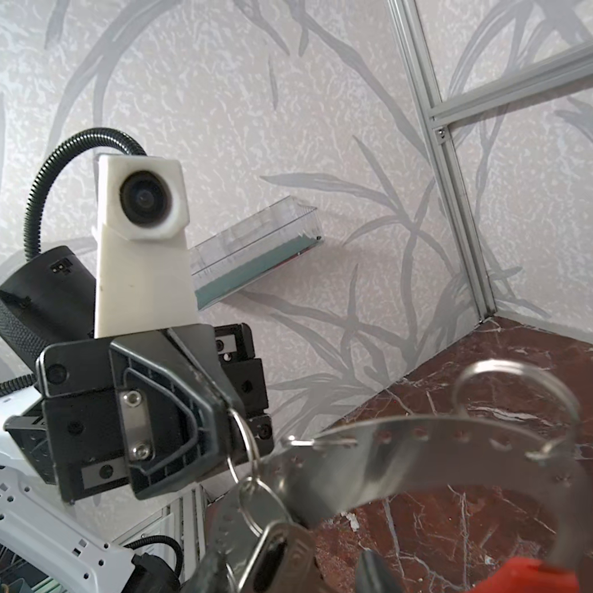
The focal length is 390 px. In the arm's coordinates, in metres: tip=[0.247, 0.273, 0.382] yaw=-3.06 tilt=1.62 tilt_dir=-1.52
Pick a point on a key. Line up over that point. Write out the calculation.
Key: at (283, 588)
Going straight down, the gripper lands at: (289, 580)
Offset right in the picture ≈ -0.003 m
Offset up in the picture ≈ 0.001 m
Picture right, in the arm's axes = (cos(yaw), sin(yaw)) = (cos(-3.06), sin(-3.06)) = (-0.997, -0.082)
Picture up, in the arm's axes = (-sin(yaw), cos(yaw)) = (0.082, -0.997)
Move = offset right · picture right + offset up · picture up = -0.003 · (-0.997, -0.082) + 0.001 · (0.082, -0.997) = (0.003, -0.001) m
Goal = tip + move = (0.247, 0.273) + (0.003, -0.001) = (0.250, 0.272) m
Length of the move = √(0.003² + (-0.001)²) = 0.003 m
Lined up before moving (within 0.02 m)? 0.003 < 0.02, so yes
